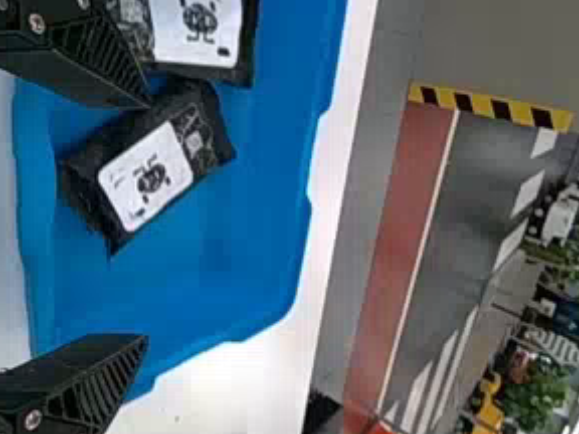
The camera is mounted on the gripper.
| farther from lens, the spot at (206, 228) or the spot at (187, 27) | spot at (206, 228) |
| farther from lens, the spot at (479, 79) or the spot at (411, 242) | spot at (411, 242) |
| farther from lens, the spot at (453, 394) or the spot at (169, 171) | spot at (453, 394) |
